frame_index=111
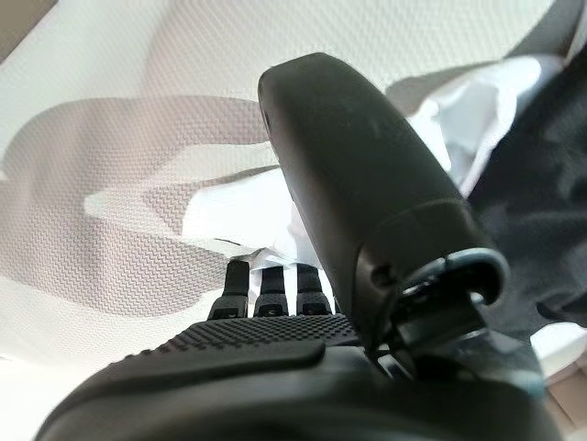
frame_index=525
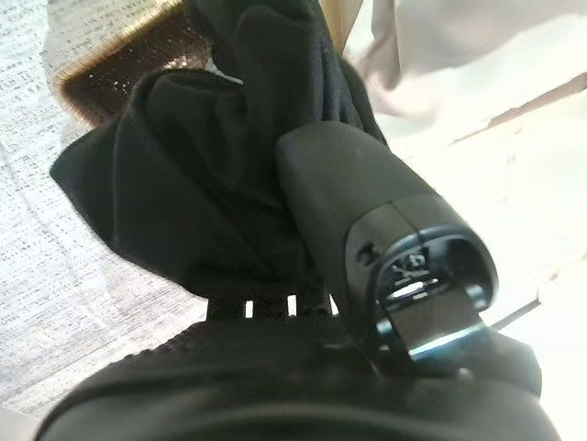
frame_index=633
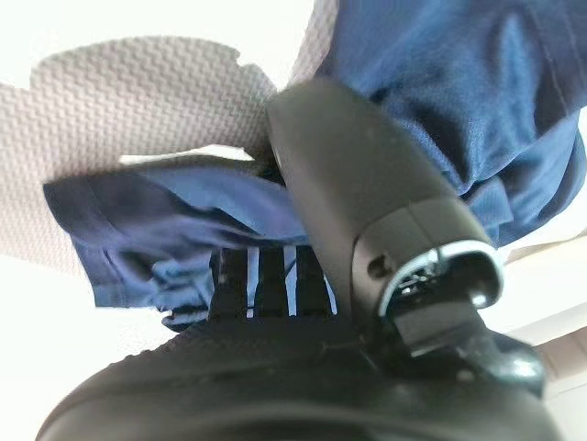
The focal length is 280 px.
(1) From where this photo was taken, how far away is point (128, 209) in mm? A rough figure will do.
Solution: 118 mm
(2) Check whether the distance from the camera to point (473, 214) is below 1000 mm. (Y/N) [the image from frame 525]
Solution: N
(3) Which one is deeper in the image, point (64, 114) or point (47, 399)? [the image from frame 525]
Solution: point (47, 399)
